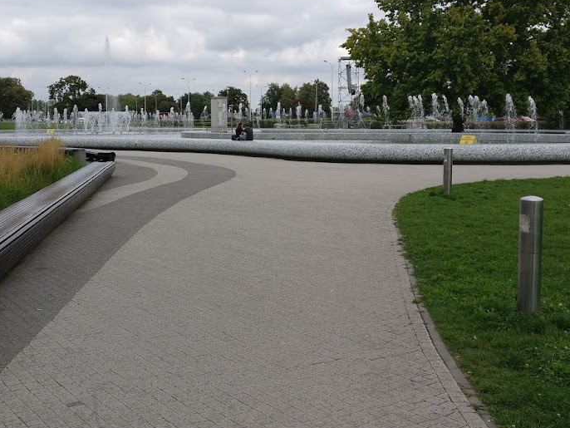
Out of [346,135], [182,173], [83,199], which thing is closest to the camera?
[83,199]

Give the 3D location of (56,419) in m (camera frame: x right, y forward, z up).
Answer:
(-1.30, 4.04, -1.17)

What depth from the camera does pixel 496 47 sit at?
3256 cm

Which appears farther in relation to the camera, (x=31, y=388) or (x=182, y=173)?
(x=182, y=173)

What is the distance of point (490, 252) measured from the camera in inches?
327

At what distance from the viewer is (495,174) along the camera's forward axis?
59.5ft

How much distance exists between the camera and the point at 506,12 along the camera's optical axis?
3313 cm

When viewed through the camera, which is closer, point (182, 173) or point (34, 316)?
point (34, 316)

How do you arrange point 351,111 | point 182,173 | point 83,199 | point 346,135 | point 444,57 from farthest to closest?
point 351,111, point 346,135, point 444,57, point 182,173, point 83,199

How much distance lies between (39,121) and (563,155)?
199 ft

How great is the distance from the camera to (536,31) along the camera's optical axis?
34.3 metres

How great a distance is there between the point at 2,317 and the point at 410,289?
12.4 ft

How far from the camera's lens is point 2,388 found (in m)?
4.49

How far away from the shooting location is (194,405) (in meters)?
4.25

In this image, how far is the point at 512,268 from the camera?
7451 millimetres

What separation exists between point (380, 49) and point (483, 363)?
30850mm

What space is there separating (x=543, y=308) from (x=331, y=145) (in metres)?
17.7

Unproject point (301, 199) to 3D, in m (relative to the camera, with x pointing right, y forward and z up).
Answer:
(0.30, 13.66, 0.28)

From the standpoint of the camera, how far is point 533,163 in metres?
21.6

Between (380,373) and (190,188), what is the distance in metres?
11.1

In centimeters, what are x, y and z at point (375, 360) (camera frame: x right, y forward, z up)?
(63, 507, -102)

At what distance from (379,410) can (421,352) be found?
1.12 m

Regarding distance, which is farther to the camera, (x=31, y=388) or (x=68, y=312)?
(x=68, y=312)
